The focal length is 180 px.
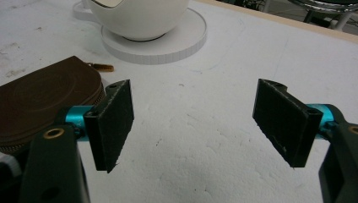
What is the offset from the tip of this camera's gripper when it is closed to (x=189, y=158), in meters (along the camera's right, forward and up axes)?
(0.001, 0.050, -0.044)

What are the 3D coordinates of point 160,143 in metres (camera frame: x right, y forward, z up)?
(-0.017, 0.172, -0.039)

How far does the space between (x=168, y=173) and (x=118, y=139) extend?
0.254ft

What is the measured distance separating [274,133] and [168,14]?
0.600ft

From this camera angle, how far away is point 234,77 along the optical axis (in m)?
0.232

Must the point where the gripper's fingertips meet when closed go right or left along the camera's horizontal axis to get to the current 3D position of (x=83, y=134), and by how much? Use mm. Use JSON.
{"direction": "left", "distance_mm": 50}

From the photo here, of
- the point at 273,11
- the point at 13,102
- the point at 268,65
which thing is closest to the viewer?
the point at 13,102

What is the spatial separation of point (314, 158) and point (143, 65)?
0.698ft

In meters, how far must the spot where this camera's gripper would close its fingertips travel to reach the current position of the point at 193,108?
0.087

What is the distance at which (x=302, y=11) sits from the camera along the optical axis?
1799mm

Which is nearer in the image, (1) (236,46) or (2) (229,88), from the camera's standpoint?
(2) (229,88)

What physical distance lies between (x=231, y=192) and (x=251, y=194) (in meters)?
0.015

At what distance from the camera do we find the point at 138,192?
5.67 inches

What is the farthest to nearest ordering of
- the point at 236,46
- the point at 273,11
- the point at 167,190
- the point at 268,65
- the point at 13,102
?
the point at 273,11, the point at 236,46, the point at 268,65, the point at 13,102, the point at 167,190

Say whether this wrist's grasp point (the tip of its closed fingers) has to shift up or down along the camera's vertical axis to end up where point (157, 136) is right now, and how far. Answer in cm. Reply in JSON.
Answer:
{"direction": "down", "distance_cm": 2.7}

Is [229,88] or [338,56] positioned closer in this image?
[229,88]

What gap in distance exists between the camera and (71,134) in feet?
0.223

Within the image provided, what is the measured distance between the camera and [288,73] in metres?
0.237

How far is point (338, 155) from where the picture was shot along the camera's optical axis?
0.207 feet

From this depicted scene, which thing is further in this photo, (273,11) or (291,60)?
(273,11)

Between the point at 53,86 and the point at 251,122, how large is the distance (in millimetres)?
203

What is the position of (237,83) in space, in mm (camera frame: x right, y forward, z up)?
(72, 224, 22)

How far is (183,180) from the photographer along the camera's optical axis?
0.150 meters

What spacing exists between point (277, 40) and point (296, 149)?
259 mm

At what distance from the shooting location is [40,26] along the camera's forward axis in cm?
31.2

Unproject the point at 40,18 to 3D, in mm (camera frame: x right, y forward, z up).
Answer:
(-254, 333, 152)

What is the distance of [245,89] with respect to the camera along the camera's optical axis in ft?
0.715
